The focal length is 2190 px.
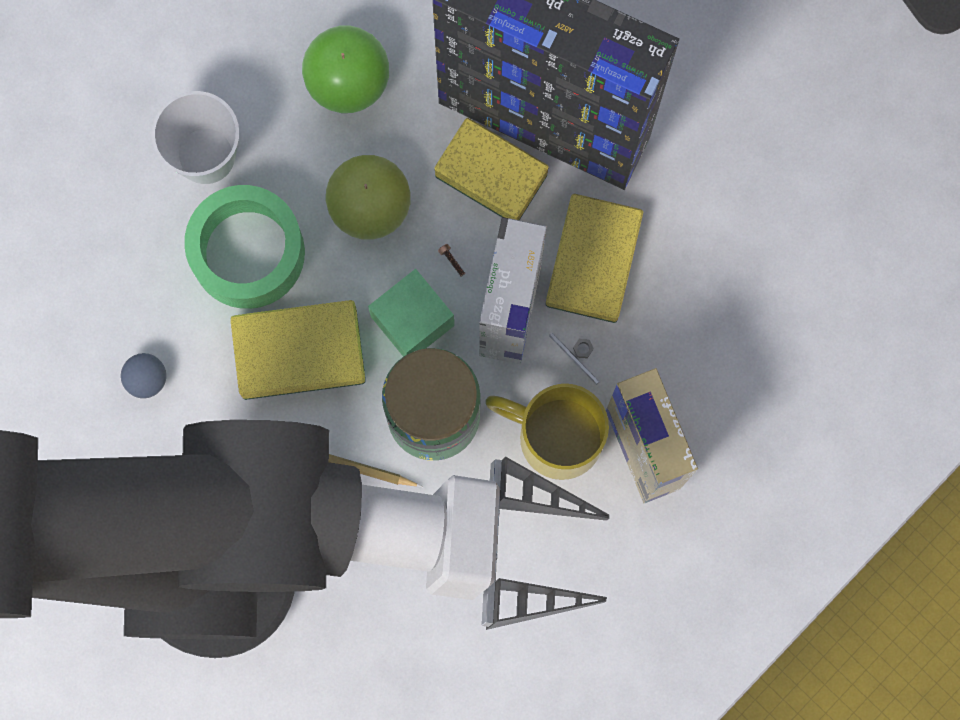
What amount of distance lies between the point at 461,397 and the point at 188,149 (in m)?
0.377

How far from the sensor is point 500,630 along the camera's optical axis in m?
1.935

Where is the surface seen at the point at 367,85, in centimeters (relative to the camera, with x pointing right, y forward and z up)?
(-10.0, 195.2, 24.5)

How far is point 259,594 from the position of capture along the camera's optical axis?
190.5cm

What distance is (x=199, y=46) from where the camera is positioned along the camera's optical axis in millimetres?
2021

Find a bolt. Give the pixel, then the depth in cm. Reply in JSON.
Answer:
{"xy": [451, 259], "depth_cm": 198.1}

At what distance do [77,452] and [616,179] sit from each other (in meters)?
0.543

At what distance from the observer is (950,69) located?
2.019m

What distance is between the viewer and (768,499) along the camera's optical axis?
1.954m

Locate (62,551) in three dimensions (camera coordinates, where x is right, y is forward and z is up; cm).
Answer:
(-27.3, 143.0, -12.5)

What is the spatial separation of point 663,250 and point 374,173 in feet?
0.900

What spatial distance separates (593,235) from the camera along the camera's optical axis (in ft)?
6.451

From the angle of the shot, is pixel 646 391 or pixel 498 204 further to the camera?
pixel 498 204

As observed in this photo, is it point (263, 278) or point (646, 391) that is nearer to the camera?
point (646, 391)

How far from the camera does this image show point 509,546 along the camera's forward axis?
1947 mm

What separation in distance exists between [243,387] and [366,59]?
0.311 meters

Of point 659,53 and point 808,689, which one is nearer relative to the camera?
point 659,53

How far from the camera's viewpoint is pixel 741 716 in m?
2.643
